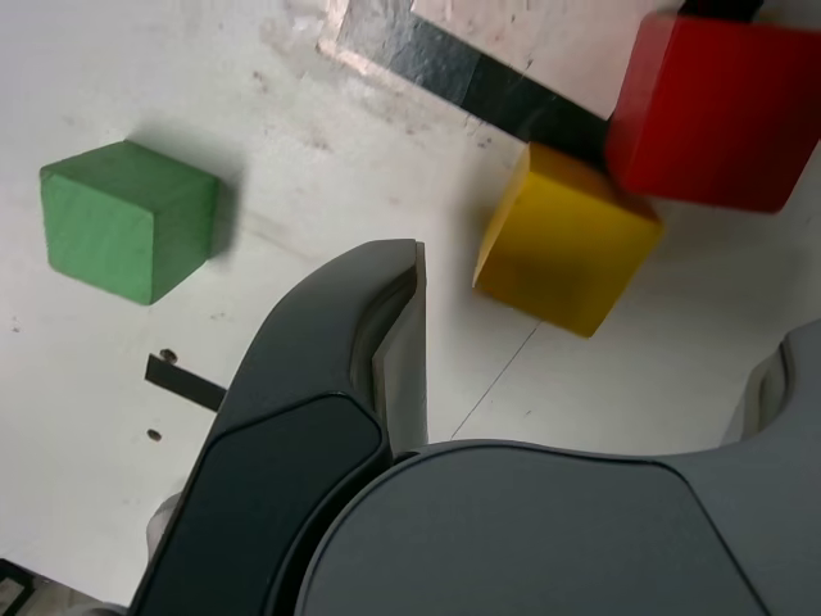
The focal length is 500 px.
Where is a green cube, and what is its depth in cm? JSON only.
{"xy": [122, 218], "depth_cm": 16.4}
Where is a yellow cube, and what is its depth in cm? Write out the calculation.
Position in the image: (565, 250)
Edge pixels: (532, 315), (601, 174)
Span in pixels = sqrt((601 - 532)**2 + (315 - 174)**2) = 157 px
Physical span ~ 4.7 cm
Depth = focal length * physical span / span in pixels = 500 * 4.7 / 157 = 15.0 cm
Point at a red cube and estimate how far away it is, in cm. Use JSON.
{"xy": [719, 108], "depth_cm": 11.7}
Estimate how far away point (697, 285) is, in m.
0.178
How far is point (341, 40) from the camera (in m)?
0.160
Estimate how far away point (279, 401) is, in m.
0.077
